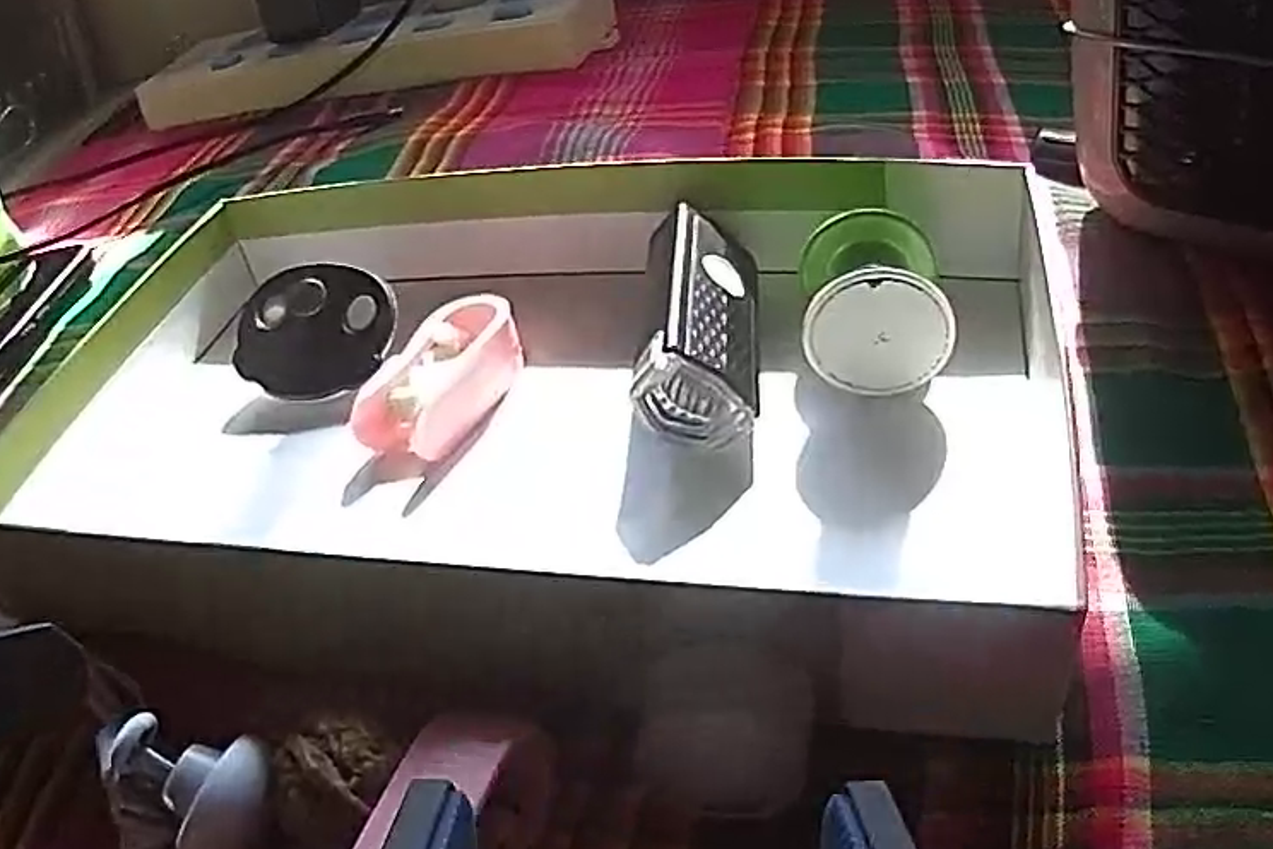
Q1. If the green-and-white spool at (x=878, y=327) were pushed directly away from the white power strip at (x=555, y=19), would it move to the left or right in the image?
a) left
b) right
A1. b

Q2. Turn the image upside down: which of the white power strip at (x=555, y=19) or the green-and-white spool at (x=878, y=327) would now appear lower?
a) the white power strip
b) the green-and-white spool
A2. a

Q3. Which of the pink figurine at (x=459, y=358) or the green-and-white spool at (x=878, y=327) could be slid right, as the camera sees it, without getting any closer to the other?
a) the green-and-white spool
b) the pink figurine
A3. a

